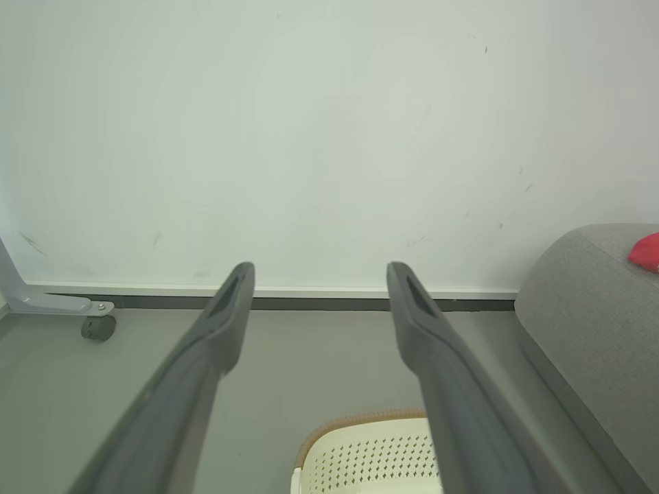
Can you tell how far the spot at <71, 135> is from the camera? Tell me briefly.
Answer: That's 557mm.
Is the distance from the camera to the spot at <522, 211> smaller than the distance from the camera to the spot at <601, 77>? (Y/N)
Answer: N
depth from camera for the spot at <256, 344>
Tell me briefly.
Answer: The camera is 716mm from the spot at <256, 344>.
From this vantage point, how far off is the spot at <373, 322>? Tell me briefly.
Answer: Approximately 815mm.
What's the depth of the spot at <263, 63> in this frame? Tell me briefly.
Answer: Close to 550mm.
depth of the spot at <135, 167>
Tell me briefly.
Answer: 600mm.
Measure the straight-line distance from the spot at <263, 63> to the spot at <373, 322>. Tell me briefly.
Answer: Just about 594mm.
